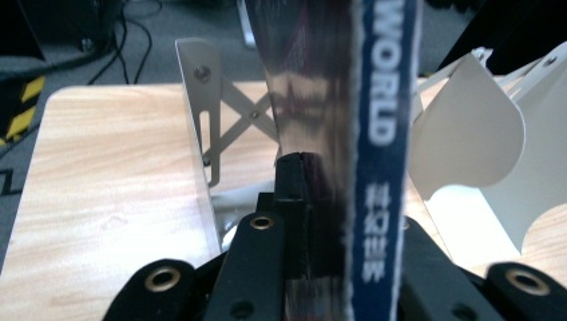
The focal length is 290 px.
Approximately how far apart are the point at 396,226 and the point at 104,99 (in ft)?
1.212

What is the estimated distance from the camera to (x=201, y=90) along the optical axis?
17.8 centimetres

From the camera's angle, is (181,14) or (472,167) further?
(181,14)

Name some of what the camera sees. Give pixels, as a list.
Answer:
- magazine [348, 134]

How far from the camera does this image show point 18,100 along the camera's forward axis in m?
1.028

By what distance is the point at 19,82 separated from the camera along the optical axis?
3.519ft

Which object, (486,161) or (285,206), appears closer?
(285,206)

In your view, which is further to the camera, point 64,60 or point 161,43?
point 161,43

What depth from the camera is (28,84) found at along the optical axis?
3.529 ft

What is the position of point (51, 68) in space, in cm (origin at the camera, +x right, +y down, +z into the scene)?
(-91.7, -36.4, 114.0)

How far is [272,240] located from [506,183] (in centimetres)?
35.7

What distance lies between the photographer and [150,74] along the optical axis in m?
1.243

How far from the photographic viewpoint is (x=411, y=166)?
32.2 cm

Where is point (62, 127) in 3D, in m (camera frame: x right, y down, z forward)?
(-0.230, -0.034, 0.299)

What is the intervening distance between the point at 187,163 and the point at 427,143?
0.811 feet

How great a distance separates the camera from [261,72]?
4.501 ft

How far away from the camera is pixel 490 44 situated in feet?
4.071

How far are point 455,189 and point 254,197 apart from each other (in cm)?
24.4
